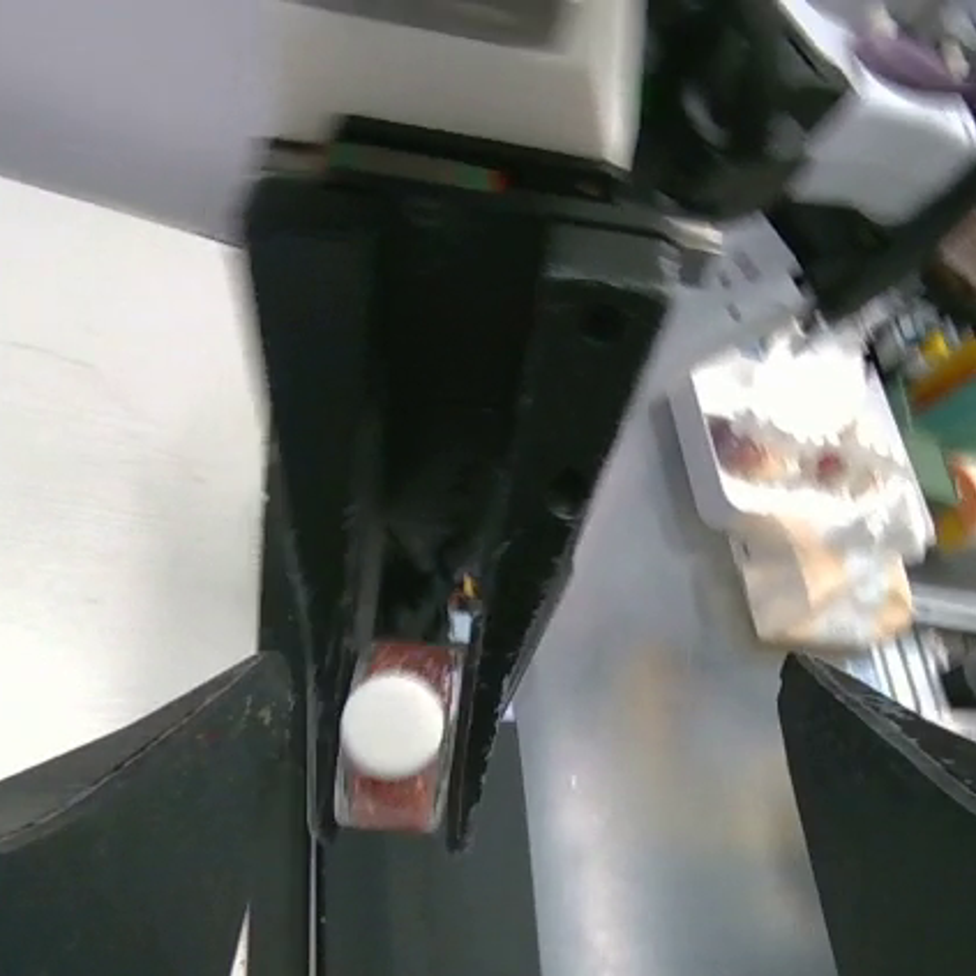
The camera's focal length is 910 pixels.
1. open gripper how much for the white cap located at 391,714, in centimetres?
1.7cm
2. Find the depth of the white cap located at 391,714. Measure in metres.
0.147m
